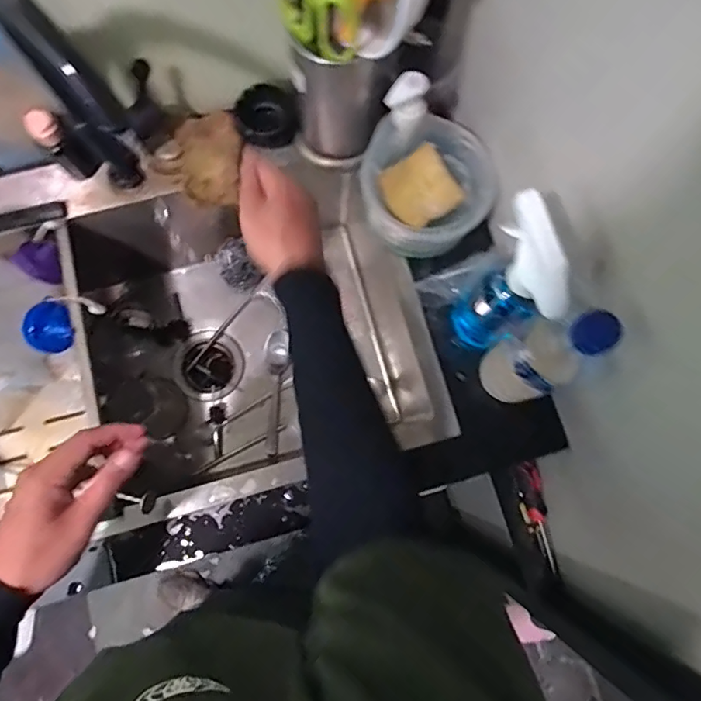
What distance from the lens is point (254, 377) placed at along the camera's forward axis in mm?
787

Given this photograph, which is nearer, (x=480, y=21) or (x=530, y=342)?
(x=530, y=342)

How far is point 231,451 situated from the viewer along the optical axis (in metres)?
0.768

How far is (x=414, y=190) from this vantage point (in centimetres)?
56.7

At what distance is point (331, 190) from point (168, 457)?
483 millimetres

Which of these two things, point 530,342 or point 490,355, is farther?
point 490,355

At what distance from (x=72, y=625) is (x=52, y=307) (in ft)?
1.157

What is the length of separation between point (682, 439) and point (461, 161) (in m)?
0.364

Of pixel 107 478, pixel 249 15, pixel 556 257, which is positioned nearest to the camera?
pixel 556 257

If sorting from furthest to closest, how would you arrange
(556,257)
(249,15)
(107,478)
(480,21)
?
(249,15) → (480,21) → (107,478) → (556,257)

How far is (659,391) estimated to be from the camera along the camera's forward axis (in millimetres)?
483

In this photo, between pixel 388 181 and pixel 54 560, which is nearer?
pixel 54 560

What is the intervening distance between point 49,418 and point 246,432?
0.859 ft

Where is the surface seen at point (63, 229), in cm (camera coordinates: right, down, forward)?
(-34.8, -14.7, 61.6)

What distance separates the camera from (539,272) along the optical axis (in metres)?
0.385

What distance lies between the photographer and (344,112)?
57.1 centimetres

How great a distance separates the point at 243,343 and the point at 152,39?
42.1 cm

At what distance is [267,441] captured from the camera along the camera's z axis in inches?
30.18

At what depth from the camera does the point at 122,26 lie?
1.665 feet

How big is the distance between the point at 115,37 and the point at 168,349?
0.433 meters

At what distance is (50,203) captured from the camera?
61.0 centimetres

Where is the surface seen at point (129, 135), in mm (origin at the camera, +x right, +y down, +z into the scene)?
(-148, -144, 340)

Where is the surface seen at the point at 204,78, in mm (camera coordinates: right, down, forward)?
(-173, -321, 598)
